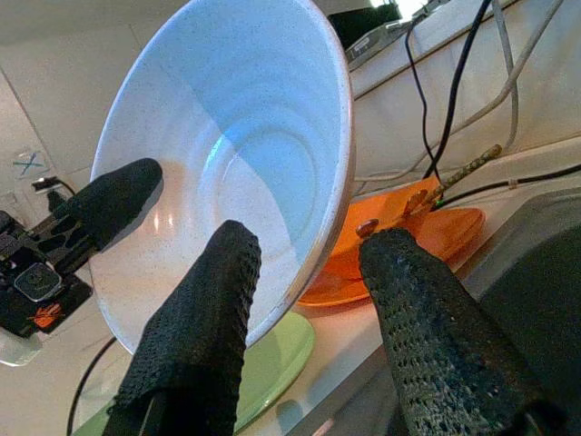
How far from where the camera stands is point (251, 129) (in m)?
0.204

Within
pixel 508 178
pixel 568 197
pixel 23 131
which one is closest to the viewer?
pixel 568 197

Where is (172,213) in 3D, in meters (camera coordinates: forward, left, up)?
(0.219, 0.071, 0.000)

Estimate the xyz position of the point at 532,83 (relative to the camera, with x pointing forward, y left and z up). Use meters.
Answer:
(0.403, -0.270, 0.145)

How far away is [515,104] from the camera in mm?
415

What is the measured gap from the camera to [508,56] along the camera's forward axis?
1.303 ft

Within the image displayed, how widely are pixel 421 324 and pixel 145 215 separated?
0.183 m

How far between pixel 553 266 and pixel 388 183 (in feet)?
1.059

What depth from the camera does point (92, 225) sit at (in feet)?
0.627

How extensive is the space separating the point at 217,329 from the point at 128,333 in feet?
0.414

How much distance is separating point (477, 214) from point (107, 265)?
1.132 ft

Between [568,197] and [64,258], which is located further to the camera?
[568,197]

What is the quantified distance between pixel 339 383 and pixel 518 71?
343mm

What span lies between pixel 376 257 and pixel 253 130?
13.1 cm

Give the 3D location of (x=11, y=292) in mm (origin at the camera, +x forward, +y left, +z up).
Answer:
(164, 126, -36)

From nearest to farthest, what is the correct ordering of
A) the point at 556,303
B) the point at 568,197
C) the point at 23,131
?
the point at 556,303, the point at 568,197, the point at 23,131

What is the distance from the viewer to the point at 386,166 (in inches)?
24.49

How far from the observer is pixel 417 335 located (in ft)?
0.228

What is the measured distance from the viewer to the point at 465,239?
356 millimetres

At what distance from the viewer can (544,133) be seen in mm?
419

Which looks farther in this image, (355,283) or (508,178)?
(508,178)

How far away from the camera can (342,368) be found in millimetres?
278

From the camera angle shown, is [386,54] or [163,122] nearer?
[163,122]
